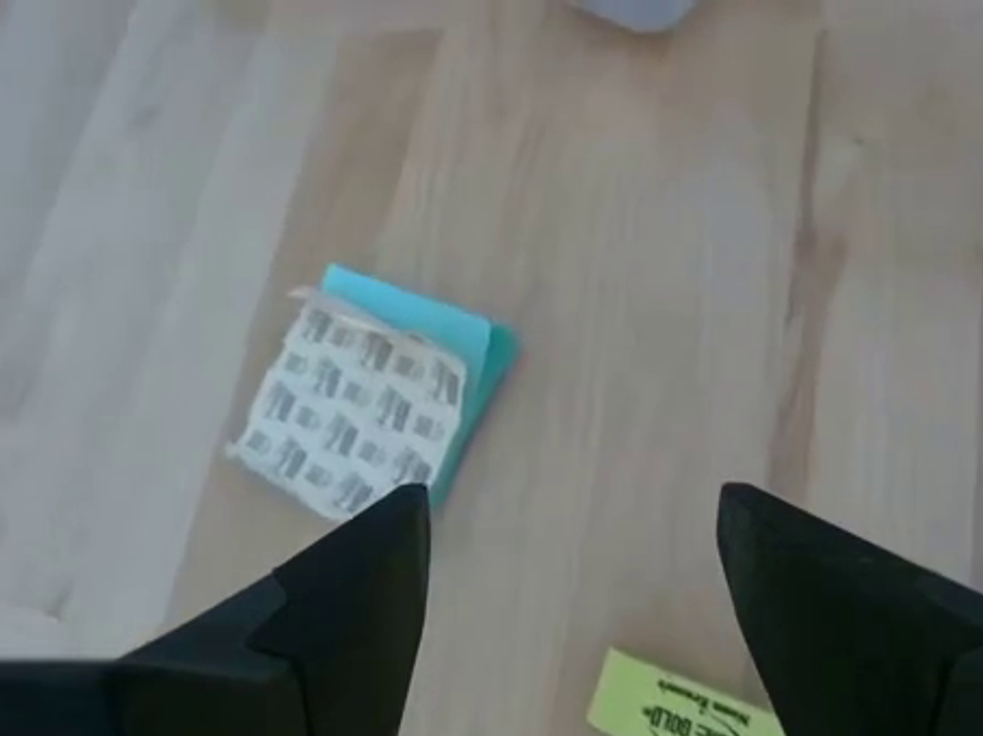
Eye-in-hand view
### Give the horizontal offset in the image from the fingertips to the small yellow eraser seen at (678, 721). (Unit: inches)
1.2 inches to the right

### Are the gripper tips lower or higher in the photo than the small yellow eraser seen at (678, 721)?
higher

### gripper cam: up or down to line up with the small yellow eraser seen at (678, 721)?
down

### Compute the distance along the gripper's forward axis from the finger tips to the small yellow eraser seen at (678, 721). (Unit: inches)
1.4 inches

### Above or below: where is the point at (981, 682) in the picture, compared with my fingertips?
below

